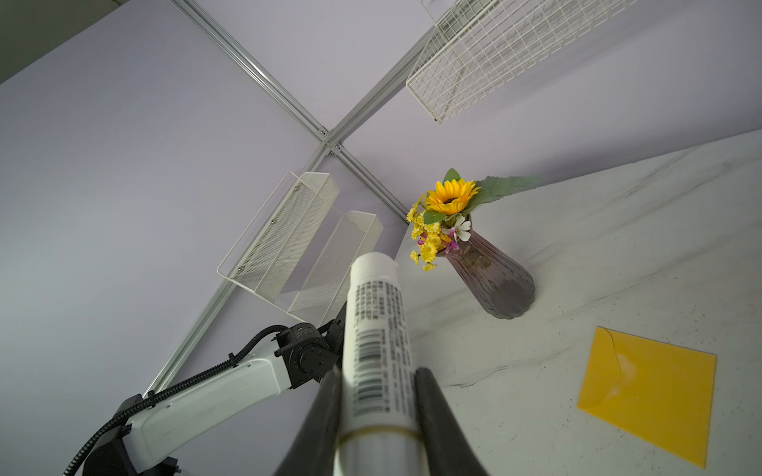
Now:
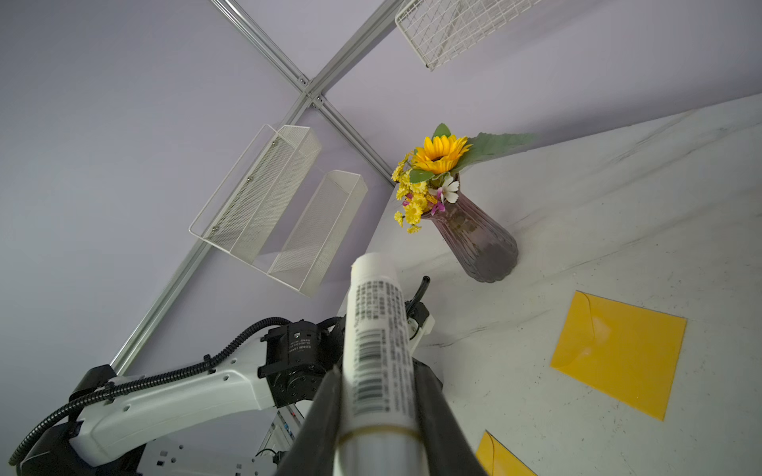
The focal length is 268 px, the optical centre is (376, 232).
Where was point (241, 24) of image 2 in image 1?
[270, 88]
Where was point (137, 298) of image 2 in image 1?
[166, 336]
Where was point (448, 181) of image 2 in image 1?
[460, 221]
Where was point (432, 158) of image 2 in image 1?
[444, 201]
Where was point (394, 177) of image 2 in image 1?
[409, 218]
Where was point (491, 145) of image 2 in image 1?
[498, 187]
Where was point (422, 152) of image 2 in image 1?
[434, 195]
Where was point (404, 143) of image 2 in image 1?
[417, 183]
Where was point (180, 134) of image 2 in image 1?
[214, 184]
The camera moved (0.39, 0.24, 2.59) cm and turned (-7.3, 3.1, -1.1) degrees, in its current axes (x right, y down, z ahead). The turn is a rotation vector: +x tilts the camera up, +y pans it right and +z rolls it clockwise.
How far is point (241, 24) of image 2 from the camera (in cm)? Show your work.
In image 1: (270, 88)
Lens distortion: small, but non-square pixels can throw off triangulation
Depth ≈ 68.3 cm
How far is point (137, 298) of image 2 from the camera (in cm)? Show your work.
In image 1: (166, 336)
Lens distortion: small
Without the rotation = (166, 336) rotated by (7.3, -3.1, 1.1) degrees = (149, 298)
Disparity in x = 149 - 137 = 12 px
Pixels from centre = 149 - 376 = -227 px
Depth = (focal length · move right - pixels from centre · move ahead) / disparity = (268 · 0.39 - (-227) · 2.59) / 12 = (104.52 - (-587.93)) / 12 = 692.45 / 12 = 57.7 cm
